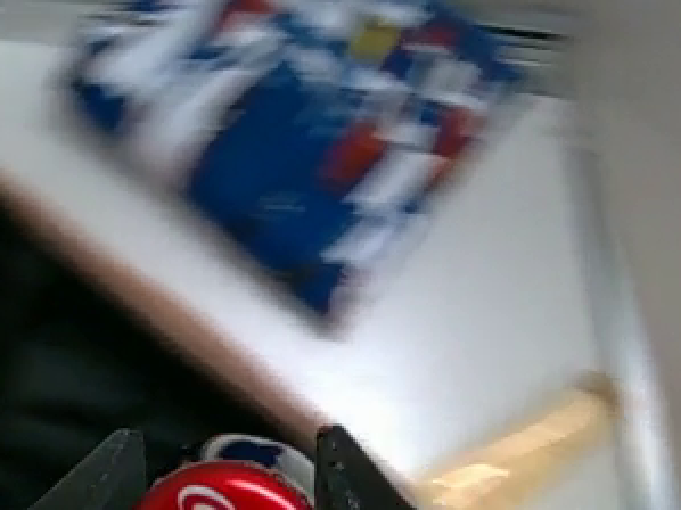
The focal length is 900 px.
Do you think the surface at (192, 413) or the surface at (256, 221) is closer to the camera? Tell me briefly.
Should be the surface at (192, 413).

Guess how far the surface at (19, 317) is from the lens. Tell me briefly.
Somewhere near 451 millimeters.

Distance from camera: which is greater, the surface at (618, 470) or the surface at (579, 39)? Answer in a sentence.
My answer is the surface at (579, 39).

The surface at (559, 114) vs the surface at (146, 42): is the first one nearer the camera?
No

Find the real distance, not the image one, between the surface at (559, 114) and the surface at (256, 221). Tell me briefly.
277 millimeters or so.

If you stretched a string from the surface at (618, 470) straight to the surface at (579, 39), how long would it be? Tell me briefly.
Around 319 millimeters.

